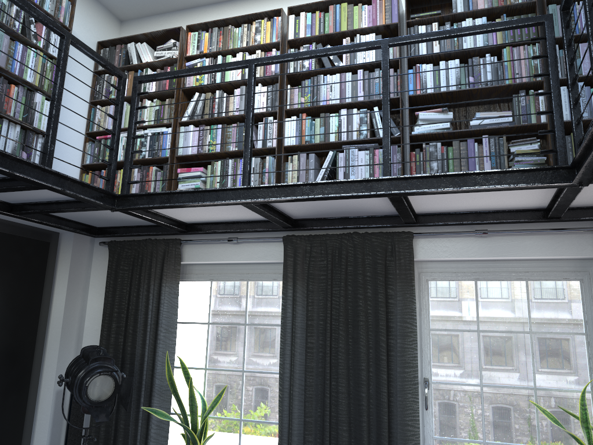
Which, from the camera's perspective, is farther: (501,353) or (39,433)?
(39,433)

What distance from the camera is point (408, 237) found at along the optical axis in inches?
137

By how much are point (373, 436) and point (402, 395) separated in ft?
1.06

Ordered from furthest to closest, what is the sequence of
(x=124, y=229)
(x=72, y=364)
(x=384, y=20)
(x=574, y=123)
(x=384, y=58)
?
(x=124, y=229) > (x=384, y=20) > (x=72, y=364) > (x=384, y=58) > (x=574, y=123)

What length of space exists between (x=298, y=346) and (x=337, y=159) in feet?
4.32

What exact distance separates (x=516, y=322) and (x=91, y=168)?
11.5 feet

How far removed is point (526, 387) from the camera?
127 inches

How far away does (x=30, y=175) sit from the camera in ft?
8.76

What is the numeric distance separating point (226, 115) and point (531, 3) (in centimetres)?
228

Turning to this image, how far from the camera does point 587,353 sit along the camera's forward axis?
3.18 meters

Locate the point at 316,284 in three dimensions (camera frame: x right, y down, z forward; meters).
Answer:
(0.14, 0.58, 3.60)

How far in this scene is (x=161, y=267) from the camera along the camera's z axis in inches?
159

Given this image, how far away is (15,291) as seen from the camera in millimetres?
3770

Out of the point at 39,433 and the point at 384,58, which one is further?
the point at 39,433

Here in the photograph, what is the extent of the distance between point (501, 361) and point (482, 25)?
2.09 m

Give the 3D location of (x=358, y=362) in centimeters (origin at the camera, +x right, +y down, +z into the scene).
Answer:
(40, 105, 336)

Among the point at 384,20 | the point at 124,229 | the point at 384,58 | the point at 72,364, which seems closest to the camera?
the point at 384,58

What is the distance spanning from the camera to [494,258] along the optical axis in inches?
134

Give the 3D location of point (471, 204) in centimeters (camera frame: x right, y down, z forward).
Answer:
(110, 2, 322)

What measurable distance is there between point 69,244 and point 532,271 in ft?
11.5

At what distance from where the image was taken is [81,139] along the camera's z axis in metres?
4.34

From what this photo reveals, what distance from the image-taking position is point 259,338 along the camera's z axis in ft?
12.8

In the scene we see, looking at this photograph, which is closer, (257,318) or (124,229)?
(257,318)
